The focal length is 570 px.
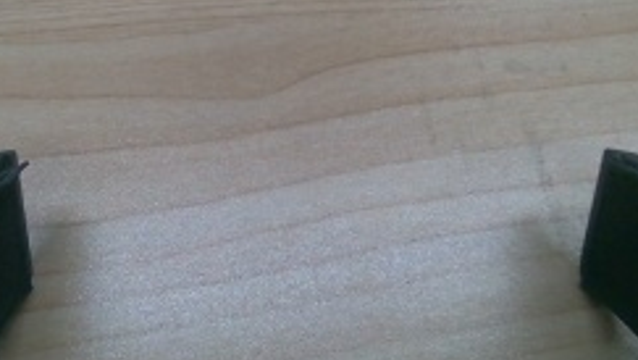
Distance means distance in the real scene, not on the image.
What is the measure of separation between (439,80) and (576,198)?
0.114 feet

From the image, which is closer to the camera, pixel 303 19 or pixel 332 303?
pixel 332 303

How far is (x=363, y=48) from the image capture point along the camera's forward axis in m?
0.124

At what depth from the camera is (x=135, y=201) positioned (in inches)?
4.17

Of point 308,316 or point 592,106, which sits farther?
point 592,106

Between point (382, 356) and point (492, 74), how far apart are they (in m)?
0.063

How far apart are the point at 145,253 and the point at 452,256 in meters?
0.056

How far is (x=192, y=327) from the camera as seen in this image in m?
0.099

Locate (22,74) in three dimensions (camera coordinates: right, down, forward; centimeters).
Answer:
(-6.2, -2.2, 11.2)

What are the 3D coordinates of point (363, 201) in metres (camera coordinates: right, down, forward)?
(0.008, 0.004, 0.111)

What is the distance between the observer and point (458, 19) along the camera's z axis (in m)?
0.129

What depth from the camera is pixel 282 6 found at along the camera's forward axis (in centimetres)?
12.5

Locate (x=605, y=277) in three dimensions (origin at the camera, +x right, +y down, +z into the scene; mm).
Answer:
(42, 14, 92)

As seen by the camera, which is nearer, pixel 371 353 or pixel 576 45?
pixel 371 353

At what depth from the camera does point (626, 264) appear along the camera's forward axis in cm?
8.9

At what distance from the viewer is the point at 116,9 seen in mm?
120

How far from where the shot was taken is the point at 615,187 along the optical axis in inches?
3.49

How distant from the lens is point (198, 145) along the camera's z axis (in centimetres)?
11.1

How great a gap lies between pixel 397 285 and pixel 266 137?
3.7 centimetres

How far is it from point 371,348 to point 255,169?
38 millimetres

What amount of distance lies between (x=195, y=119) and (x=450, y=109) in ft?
0.171
